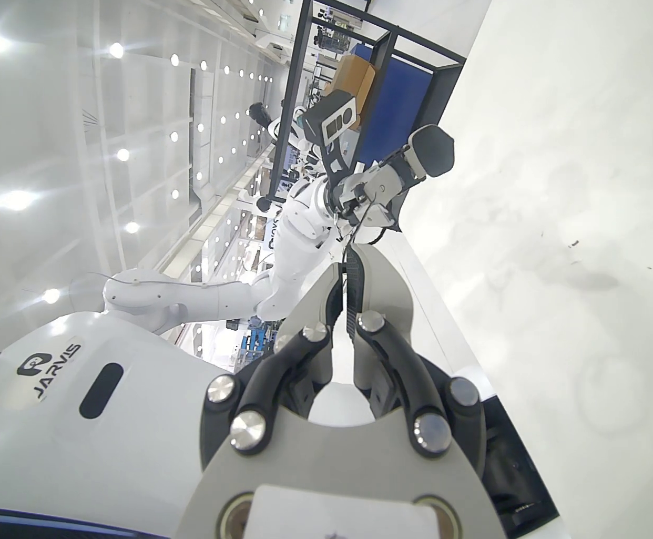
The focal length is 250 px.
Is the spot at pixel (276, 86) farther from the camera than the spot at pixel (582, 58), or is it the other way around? the spot at pixel (276, 86)
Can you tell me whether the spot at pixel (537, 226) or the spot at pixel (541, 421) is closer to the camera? the spot at pixel (541, 421)
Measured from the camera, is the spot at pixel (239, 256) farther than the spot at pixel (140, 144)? yes
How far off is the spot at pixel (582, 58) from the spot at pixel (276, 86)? roughly 7.52m
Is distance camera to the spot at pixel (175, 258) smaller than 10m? yes
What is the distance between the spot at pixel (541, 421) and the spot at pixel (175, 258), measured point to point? roughly 5.91m
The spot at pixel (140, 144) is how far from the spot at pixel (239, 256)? roughly 2.83m
